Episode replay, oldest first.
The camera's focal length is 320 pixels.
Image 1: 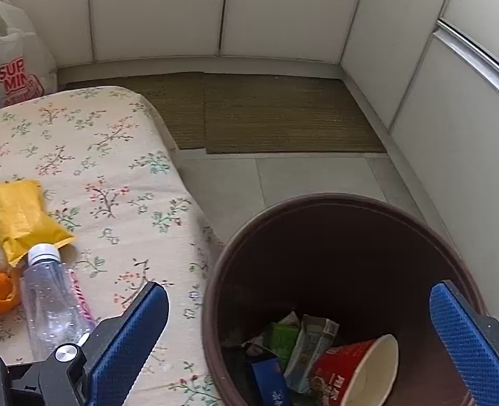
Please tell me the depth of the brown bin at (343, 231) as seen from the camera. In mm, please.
337
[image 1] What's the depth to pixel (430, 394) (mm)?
252
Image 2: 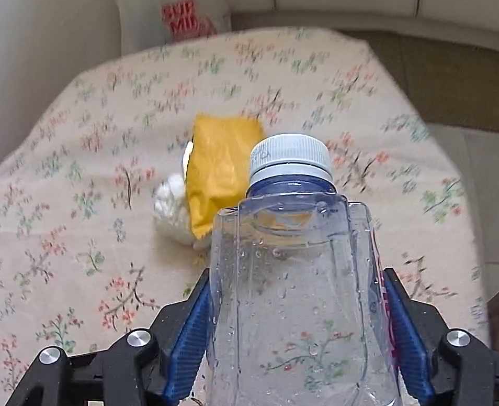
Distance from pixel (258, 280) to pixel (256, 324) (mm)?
13
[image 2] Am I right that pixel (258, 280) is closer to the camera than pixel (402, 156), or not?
Yes.
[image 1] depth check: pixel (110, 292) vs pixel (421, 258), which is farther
pixel (421, 258)
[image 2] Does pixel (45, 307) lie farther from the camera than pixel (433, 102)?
No.
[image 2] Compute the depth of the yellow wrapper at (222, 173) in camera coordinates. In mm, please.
227
